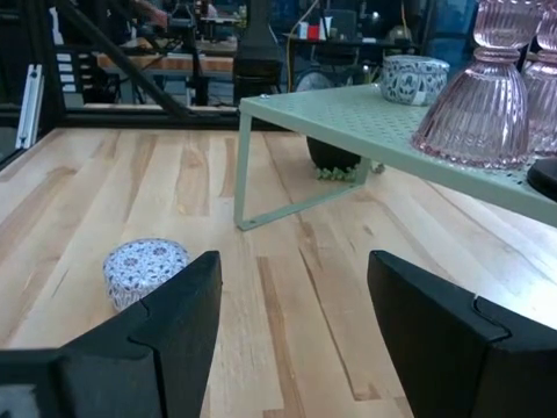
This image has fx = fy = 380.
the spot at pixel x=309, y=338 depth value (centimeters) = 27.7
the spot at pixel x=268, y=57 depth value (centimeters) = 65.1
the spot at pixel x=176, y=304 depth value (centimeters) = 7.2
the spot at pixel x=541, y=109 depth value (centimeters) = 24.1
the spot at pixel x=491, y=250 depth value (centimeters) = 40.2
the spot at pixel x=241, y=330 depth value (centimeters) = 27.9
